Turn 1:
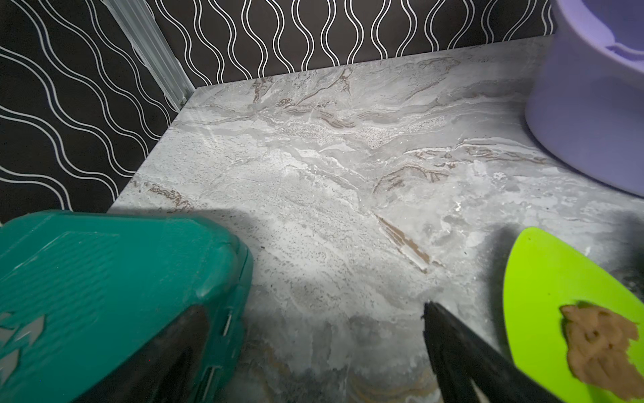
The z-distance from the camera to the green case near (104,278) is 123 mm.
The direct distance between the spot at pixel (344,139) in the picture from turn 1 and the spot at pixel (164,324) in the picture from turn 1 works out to 208 mm.
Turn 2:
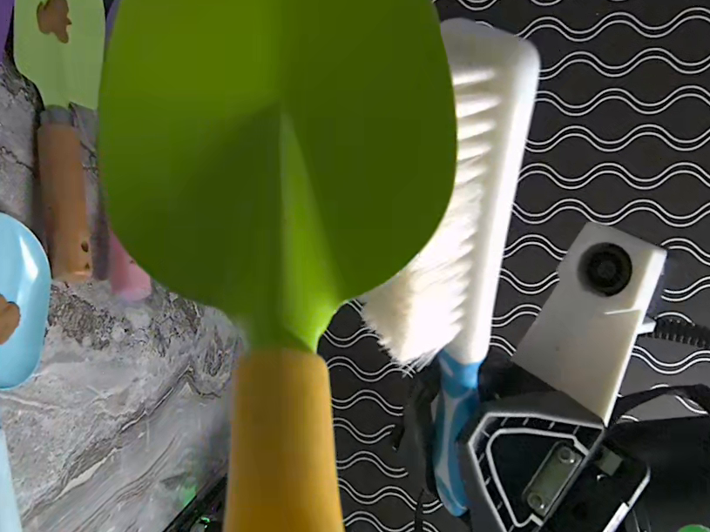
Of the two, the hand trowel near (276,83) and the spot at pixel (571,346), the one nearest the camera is the hand trowel near (276,83).
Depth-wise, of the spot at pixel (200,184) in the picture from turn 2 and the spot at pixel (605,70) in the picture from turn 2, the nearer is the spot at pixel (200,184) in the picture from turn 2.
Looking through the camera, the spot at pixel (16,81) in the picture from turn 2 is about 300 mm away.
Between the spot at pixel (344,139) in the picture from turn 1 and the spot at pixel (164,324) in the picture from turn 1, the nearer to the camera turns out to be the spot at pixel (164,324) in the picture from turn 1.
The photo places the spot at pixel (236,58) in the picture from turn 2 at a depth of 117 mm.
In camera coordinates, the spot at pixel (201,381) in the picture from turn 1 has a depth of 102 mm.
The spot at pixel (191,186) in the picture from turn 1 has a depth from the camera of 239 mm.
